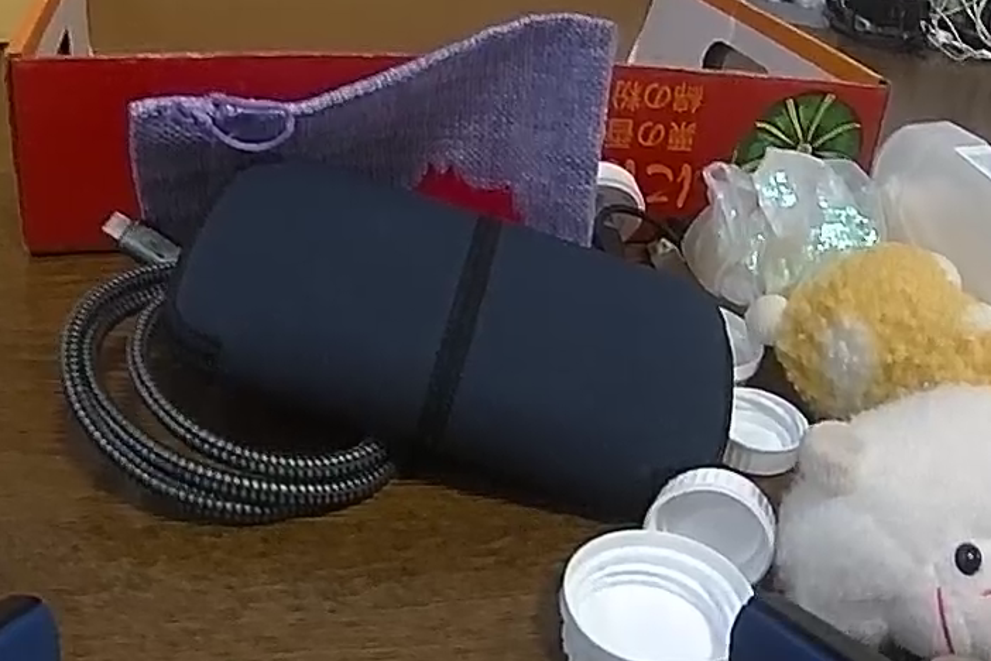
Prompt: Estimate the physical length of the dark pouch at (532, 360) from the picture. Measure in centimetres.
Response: Approximately 14 centimetres.

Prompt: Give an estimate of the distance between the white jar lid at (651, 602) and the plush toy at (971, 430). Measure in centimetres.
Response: Approximately 8 centimetres.

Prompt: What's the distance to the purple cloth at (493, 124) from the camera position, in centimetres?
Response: Approximately 32 centimetres.

